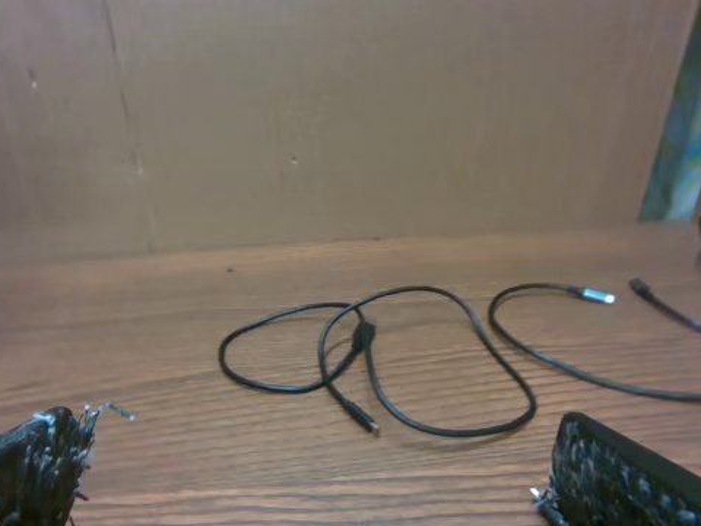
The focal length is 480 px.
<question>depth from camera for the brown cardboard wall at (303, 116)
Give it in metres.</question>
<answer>0.567 metres.</answer>
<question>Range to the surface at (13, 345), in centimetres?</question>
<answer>43.5 centimetres.</answer>
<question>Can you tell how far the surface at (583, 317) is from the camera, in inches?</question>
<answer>18.2 inches.</answer>
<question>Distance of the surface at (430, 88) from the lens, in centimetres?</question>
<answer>57.0 centimetres.</answer>
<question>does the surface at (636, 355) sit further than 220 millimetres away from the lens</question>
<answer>Yes.</answer>
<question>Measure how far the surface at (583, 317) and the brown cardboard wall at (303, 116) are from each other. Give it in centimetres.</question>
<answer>37.6 centimetres.</answer>
